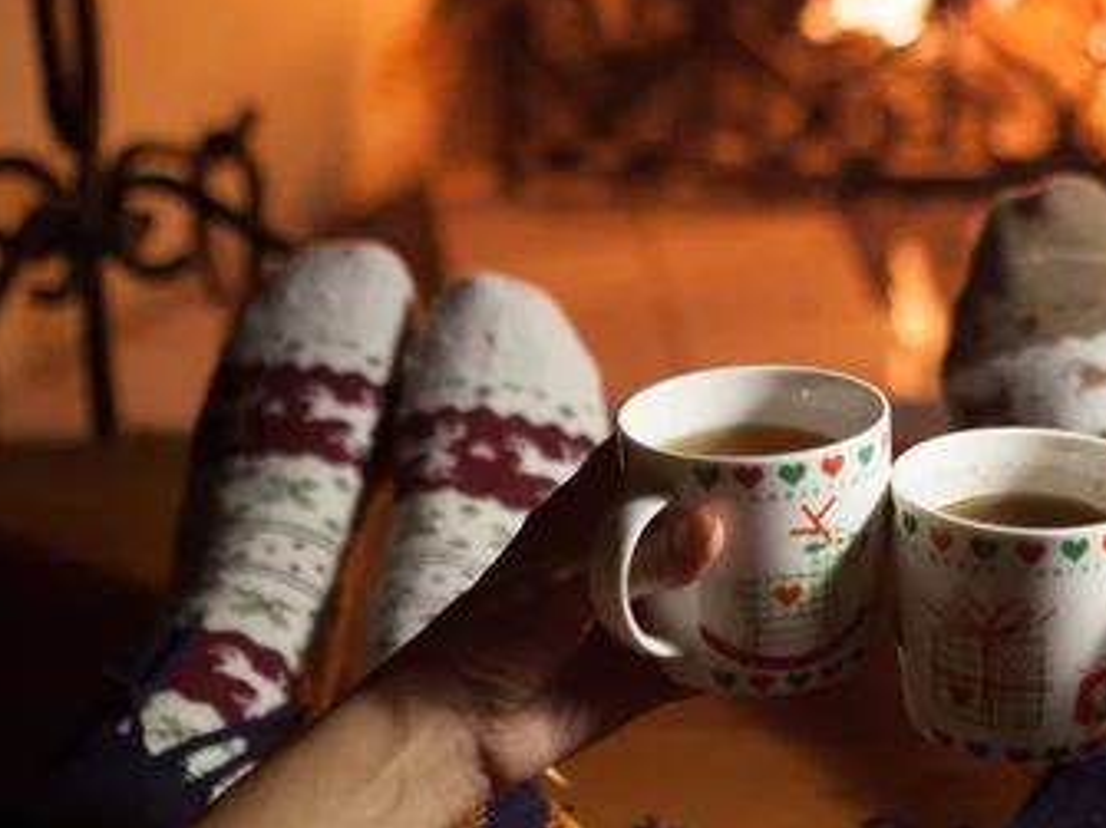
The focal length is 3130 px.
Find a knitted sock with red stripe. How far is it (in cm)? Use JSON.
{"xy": [275, 489], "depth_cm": 135.0}
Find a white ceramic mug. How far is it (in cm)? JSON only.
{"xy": [1028, 595], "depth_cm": 101.5}
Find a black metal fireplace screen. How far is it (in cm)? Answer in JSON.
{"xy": [919, 103], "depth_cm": 220.2}
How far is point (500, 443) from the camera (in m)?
1.384
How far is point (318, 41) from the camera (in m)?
2.140
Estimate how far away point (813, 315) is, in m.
2.030
